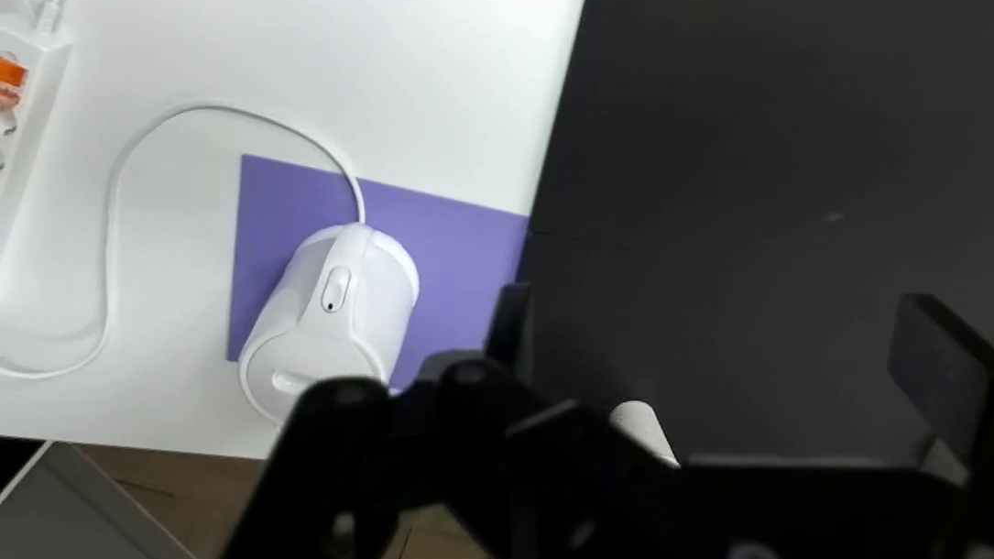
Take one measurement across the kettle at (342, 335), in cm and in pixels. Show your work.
True span ~ 12.8 cm
Edges: (269, 299), (396, 362)
Span in pixels = sqrt((396 - 269)**2 + (362 - 299)**2) = 142 px
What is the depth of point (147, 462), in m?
1.836
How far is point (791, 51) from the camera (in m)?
0.661
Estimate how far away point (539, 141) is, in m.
0.682
